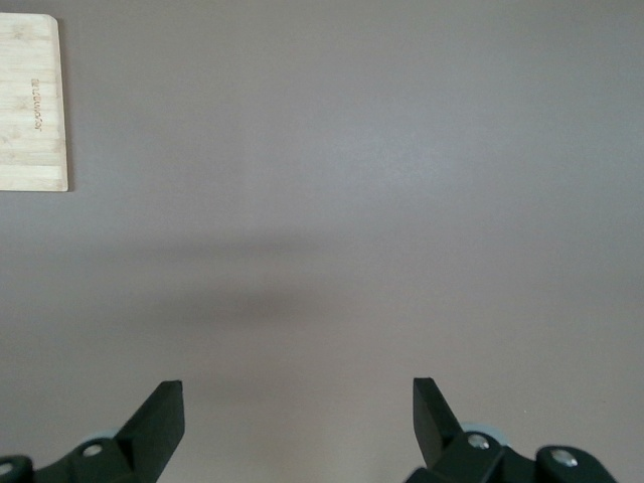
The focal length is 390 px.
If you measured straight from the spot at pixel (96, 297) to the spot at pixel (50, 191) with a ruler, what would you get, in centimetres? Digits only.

16.9

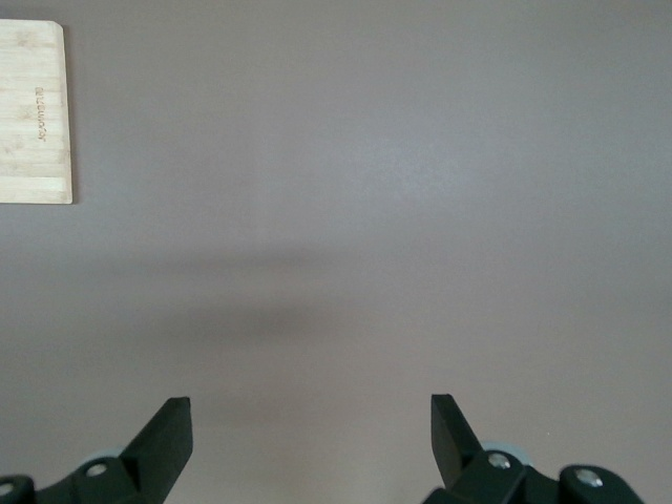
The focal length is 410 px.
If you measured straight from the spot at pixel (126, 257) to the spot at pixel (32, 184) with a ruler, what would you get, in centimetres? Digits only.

15.8

